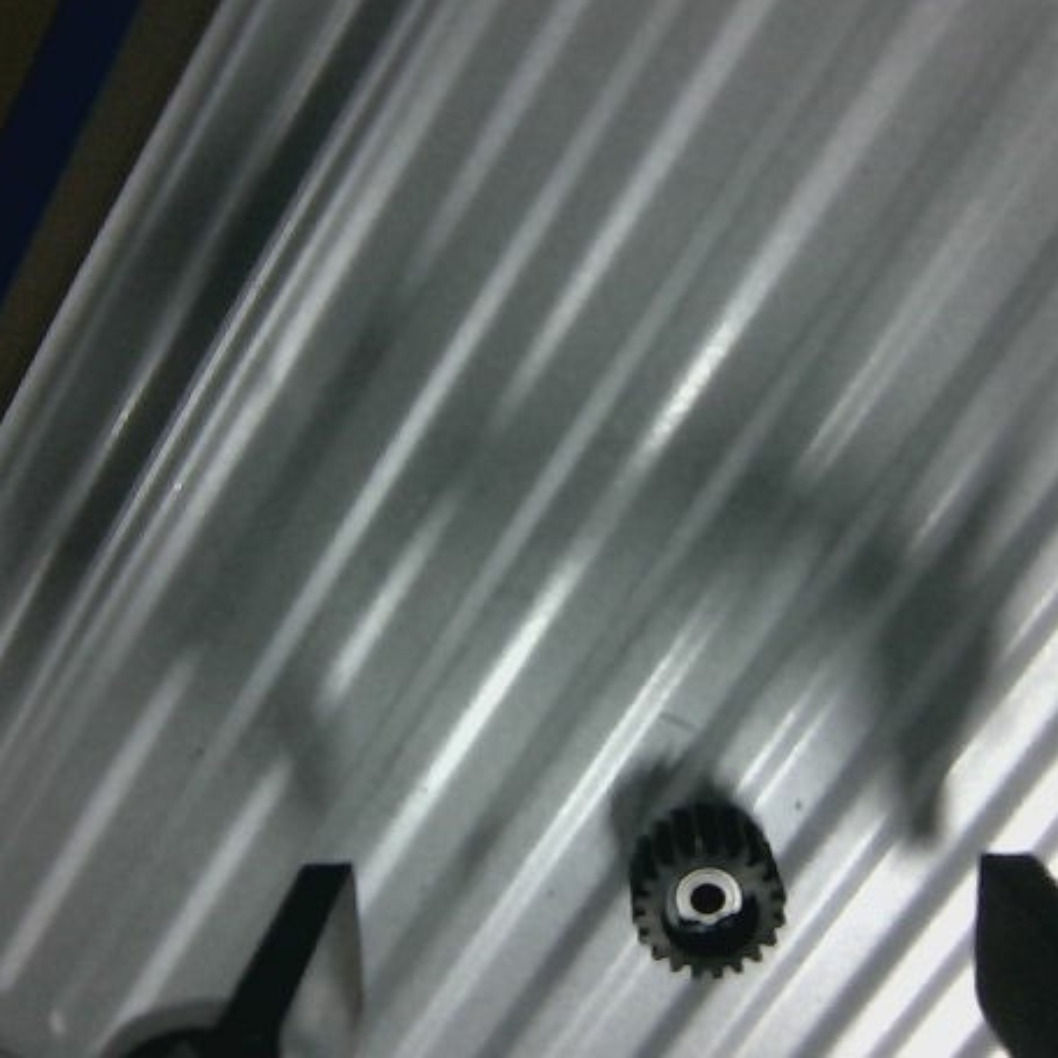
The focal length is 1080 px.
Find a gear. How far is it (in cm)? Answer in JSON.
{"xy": [703, 873], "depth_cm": 14.9}
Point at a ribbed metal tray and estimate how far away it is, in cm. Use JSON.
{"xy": [610, 382], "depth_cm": 14.8}
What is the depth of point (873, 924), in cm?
15.8
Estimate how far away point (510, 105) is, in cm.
14.2
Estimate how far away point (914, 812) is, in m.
0.15
